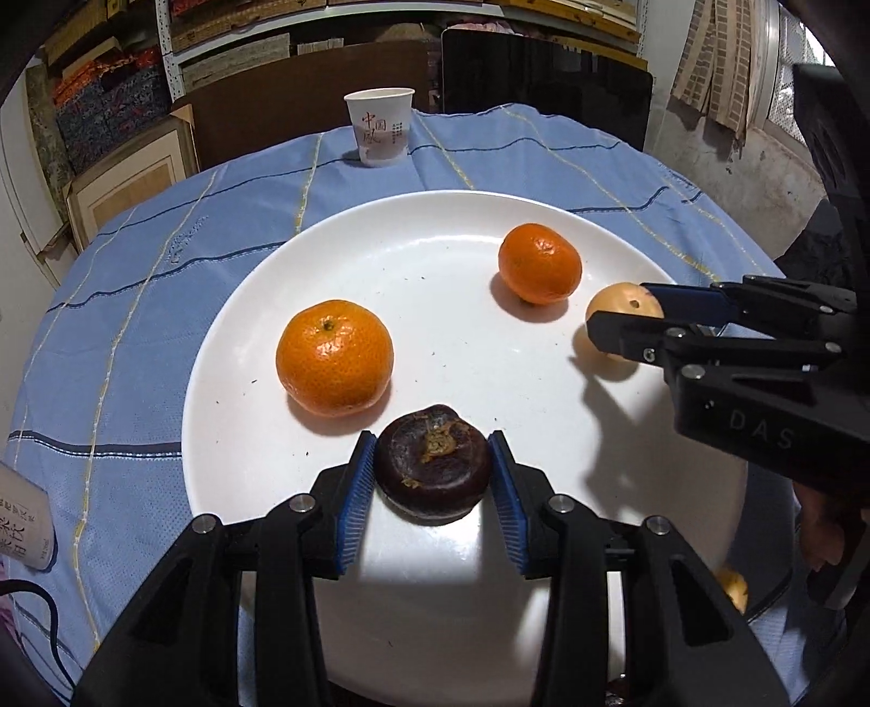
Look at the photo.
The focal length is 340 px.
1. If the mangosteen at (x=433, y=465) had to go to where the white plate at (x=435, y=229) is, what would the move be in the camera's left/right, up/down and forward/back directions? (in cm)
0.3 right, 11.6 up, 9.5 forward
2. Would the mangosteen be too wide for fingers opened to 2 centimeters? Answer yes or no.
Yes.
